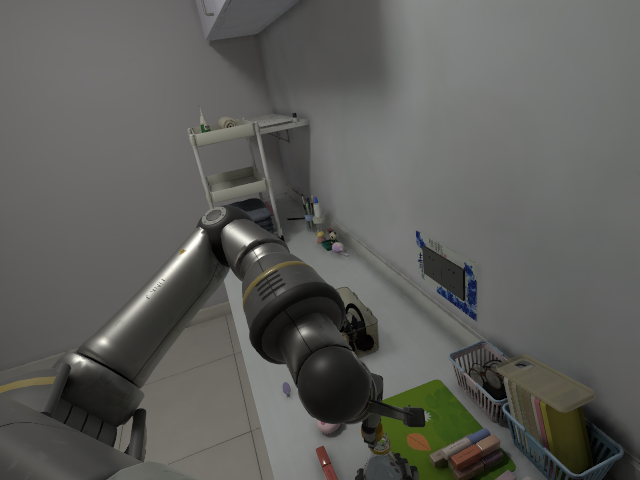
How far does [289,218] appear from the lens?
207.1cm

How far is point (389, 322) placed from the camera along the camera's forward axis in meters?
1.128

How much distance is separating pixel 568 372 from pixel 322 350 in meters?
0.560

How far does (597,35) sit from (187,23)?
2.132 m

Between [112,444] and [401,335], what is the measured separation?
77.9 cm

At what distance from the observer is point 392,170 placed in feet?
3.694

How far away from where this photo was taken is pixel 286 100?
2.019m

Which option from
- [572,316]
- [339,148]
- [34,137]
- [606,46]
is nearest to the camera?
[606,46]

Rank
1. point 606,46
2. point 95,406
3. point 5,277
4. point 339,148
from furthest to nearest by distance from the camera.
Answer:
point 5,277 → point 339,148 → point 606,46 → point 95,406

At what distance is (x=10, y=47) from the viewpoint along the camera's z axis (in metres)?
1.890

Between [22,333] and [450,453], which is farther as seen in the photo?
[22,333]

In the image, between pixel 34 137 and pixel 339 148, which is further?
pixel 34 137

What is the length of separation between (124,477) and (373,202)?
1.200m

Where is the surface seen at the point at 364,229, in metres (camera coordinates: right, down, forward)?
(0.169, -0.040, 1.465)

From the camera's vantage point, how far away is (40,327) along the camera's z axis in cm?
236.5

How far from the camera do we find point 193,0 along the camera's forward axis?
2.072 metres

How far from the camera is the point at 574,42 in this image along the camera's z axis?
52.9cm

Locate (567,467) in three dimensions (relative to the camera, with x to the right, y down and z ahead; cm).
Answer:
(41.8, 38.5, 65.3)

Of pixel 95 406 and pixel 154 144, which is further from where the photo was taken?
pixel 154 144

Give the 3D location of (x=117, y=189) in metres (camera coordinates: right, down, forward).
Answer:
(-1.181, -0.295, 2.253)

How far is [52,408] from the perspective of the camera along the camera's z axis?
36.7cm

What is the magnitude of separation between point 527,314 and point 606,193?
0.302 metres

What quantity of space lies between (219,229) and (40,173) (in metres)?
2.095
